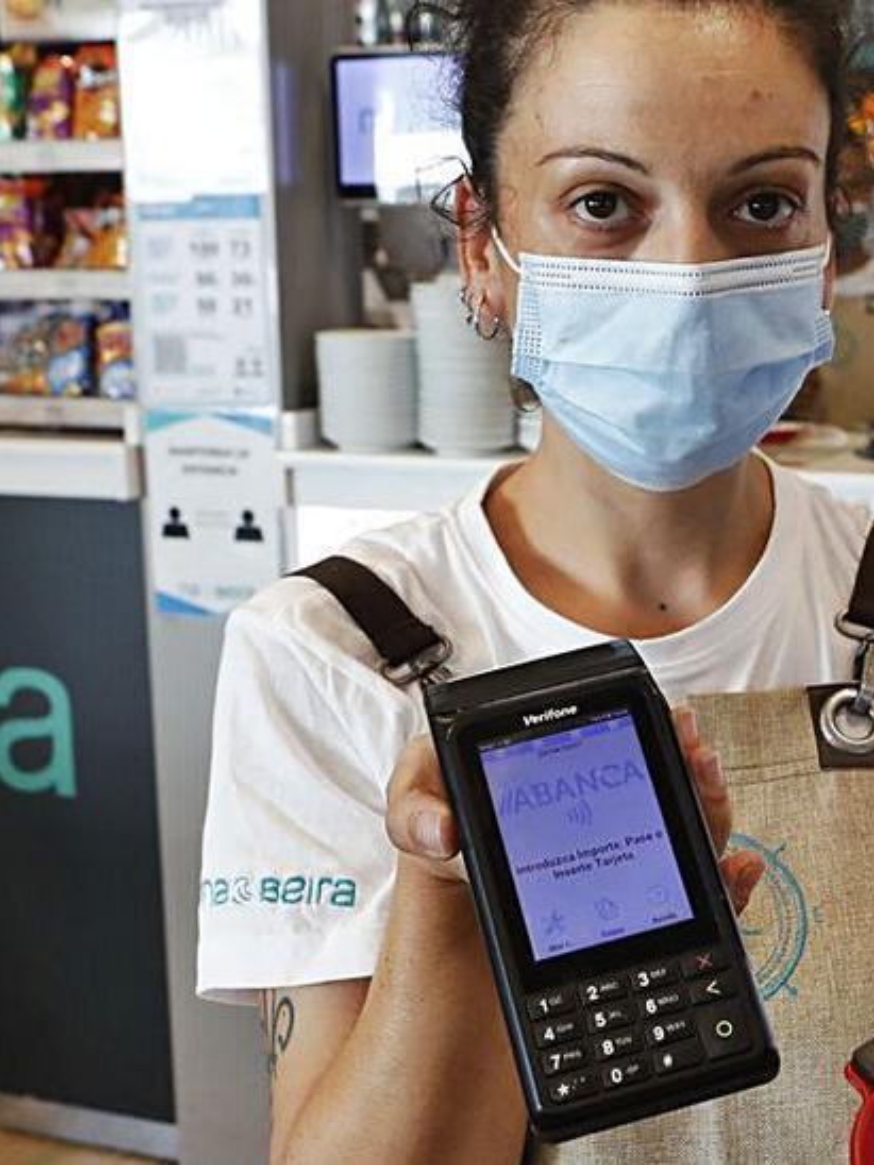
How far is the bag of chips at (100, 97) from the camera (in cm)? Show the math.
Edges: (96, 44), (98, 139)
Actual size ≈ 15.2 cm
Apparent size = sqrt((98 - 96)^2 + (139 - 44)^2) = 95 px
Focal length ≈ 1900 px
Depth = focal length * actual size / apparent size = 1900 * 15.2 / 95 = 304.0 cm
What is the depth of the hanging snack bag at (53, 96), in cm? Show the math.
Edges: (52, 53), (48, 140)
Actual size ≈ 14.0 cm
Apparent size = sqrt((52 - 48)^2 + (140 - 53)^2) = 87 px
Depth = focal length * actual size / apparent size = 1900 * 14.0 / 87 = 305.7 cm
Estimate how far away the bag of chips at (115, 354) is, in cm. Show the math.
Edges: (115, 318), (118, 400)
Actual size ≈ 13.5 cm
Apparent size = sqrt((118 - 115)^2 + (400 - 318)^2) = 82 px
Depth = focal length * actual size / apparent size = 1900 * 13.5 / 82 = 312.8 cm
